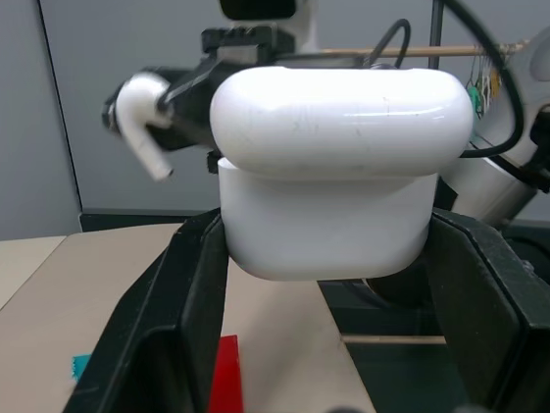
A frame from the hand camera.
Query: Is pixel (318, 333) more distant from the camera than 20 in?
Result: No.
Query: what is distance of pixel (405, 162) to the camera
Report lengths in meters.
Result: 0.073 m.
